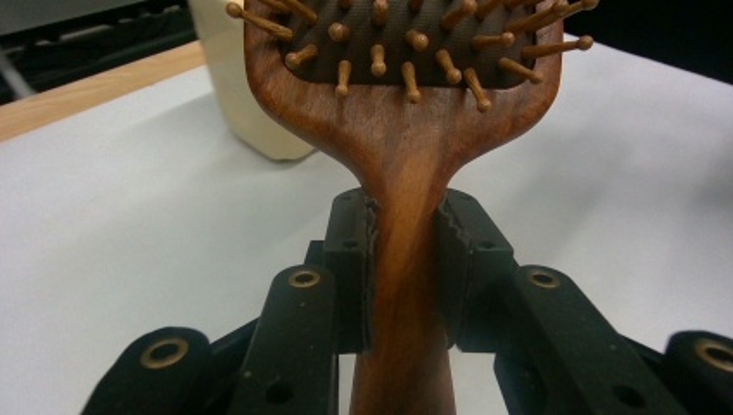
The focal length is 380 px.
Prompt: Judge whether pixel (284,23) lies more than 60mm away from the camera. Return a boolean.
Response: True

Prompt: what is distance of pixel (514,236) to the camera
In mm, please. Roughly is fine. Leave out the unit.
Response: 240

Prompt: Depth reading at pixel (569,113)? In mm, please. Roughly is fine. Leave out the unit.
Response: 336

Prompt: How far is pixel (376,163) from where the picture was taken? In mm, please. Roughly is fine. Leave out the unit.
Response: 82

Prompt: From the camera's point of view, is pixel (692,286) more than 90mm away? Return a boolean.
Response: True

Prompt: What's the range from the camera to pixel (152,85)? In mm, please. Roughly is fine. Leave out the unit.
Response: 343

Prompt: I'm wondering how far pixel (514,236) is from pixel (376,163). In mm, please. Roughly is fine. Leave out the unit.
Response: 185

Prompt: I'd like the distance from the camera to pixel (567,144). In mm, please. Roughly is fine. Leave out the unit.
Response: 306

